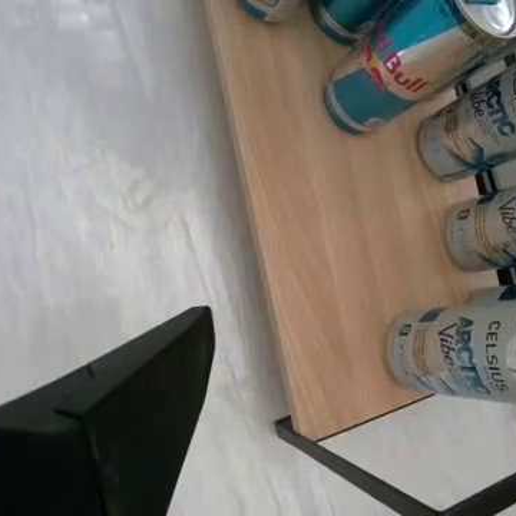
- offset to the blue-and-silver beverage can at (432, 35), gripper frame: right 2 inches, up 3 inches, forward 7 inches
